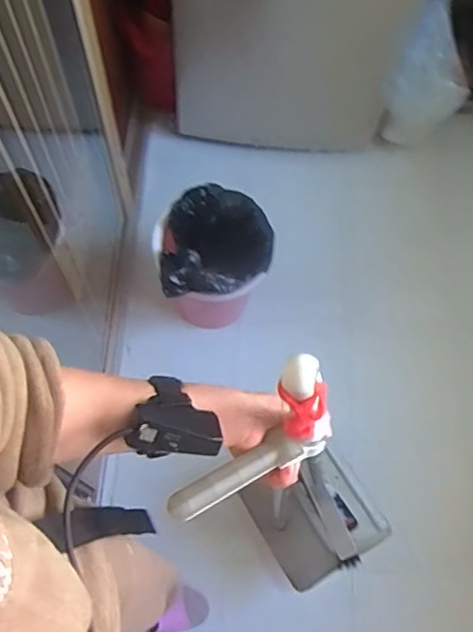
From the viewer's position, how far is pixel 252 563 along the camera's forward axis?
48.77 inches

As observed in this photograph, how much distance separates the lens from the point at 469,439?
181.9cm

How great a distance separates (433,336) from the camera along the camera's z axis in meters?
1.799

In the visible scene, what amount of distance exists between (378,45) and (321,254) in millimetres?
544

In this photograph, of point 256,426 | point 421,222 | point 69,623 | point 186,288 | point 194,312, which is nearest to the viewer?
point 69,623

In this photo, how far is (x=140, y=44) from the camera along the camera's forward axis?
150.3 cm

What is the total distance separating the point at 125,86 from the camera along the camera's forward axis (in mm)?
1607

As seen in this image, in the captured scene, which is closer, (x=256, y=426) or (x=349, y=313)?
(x=256, y=426)

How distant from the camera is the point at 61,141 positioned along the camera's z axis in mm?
1668

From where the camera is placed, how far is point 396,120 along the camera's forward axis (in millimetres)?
1640

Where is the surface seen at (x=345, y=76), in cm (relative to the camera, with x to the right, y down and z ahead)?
(27.1, -59.2, 149.7)

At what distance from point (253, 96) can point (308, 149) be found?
24.4 centimetres

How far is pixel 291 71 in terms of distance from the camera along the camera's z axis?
4.786ft

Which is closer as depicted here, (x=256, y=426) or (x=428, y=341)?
(x=256, y=426)

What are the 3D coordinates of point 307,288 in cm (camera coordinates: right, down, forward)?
(20.9, -7.7, 171.7)

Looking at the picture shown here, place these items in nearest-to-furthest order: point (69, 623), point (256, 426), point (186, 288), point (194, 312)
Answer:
point (69, 623)
point (256, 426)
point (186, 288)
point (194, 312)

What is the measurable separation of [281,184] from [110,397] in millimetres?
1284

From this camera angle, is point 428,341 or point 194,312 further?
point 428,341

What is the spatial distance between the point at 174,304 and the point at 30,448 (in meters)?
1.112

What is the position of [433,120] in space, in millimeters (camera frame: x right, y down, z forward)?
(526, -518, 1596)

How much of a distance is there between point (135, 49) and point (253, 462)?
51.44 inches

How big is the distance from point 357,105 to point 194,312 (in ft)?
2.283

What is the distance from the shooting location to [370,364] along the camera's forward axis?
1830mm
